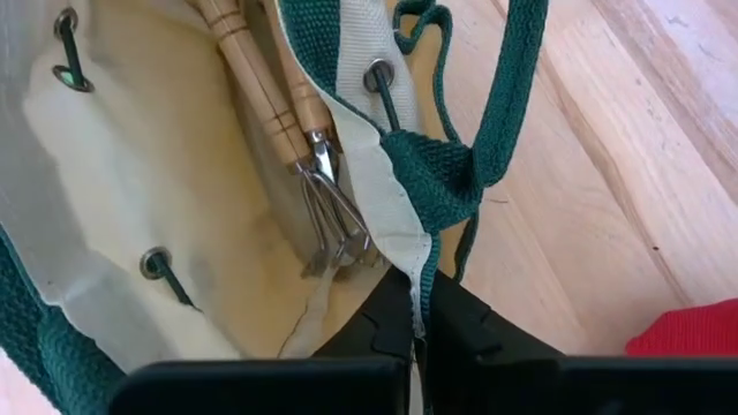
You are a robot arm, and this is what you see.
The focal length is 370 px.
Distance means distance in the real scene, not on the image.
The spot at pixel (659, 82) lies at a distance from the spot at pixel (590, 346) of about 0.149 m.
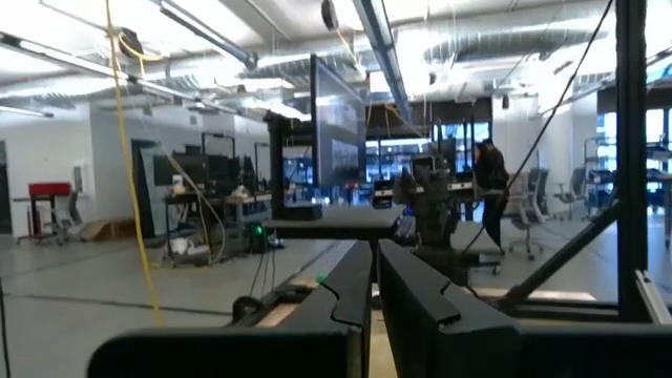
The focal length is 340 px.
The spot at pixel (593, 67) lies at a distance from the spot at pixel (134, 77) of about 6.083 m.
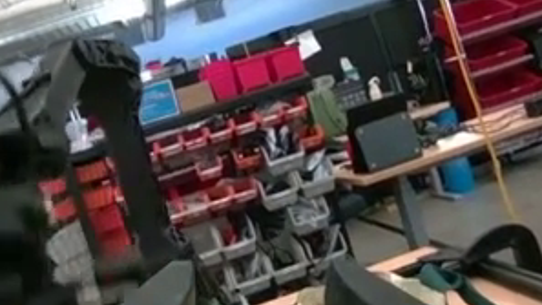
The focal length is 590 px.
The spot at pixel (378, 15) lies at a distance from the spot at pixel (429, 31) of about 0.402 m.
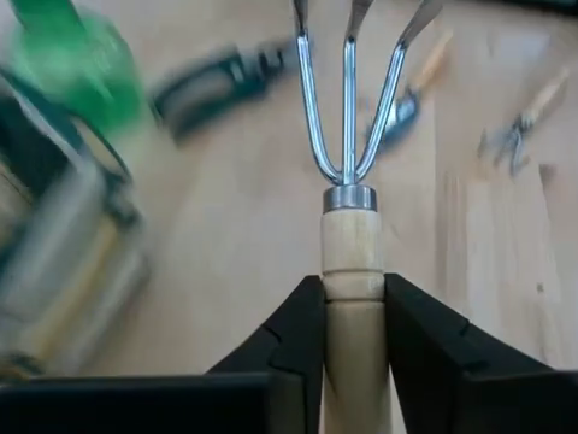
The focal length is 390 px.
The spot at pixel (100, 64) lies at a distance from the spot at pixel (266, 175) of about 0.139 m.
